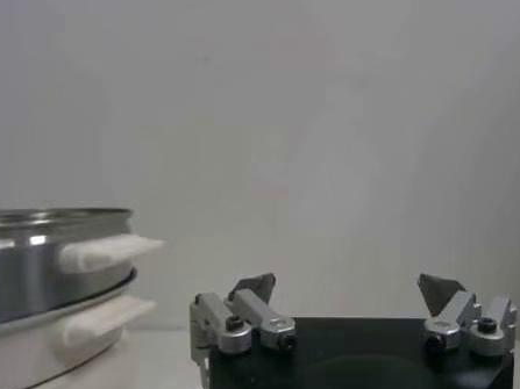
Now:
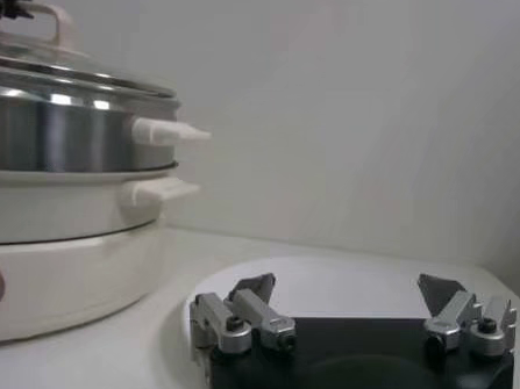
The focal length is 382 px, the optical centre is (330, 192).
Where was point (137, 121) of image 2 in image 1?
[65, 249]
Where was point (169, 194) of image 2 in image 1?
[109, 325]
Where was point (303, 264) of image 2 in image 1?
hidden
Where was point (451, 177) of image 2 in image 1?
[451, 234]
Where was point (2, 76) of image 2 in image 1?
out of view
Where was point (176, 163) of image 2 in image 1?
[132, 276]
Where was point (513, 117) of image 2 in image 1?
[506, 161]
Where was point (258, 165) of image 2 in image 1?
[242, 250]
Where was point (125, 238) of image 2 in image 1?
[61, 385]
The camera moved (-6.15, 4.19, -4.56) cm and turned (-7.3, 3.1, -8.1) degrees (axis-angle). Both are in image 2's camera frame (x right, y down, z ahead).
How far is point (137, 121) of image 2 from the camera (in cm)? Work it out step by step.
Same point in image 1: (65, 249)
Lens distortion: small
Corrected for the turn = (65, 249) rotated by (7.3, -3.1, 8.1) degrees = (32, 161)
Parallax in x = 32 - 137 = -105 px
Pixels from centre = 32 - 330 = -298 px
Depth = (focal length × move right - pixels from centre × move ahead) / parallax = (382 × (-6.15) - (-298) × (-4.56)) / (-105) = (-2349.3 - 1358.88) / (-105) = -3708.18 / (-105) = 35.3 cm
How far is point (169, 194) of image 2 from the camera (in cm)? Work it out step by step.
Same point in image 1: (109, 325)
Lens distortion: small
Corrected for the turn = (109, 325) rotated by (7.3, -3.1, 8.1) degrees = (74, 243)
Parallax in x = 74 - 169 = -95 px
Pixels from centre = 74 - 330 = -256 px
Depth = (focal length × move right - pixels from centre × move ahead) / parallax = (382 × (-6.15) - (-256) × (-4.56)) / (-95) = (-2349.3 - 1167.36) / (-95) = -3516.66 / (-95) = 37.0 cm
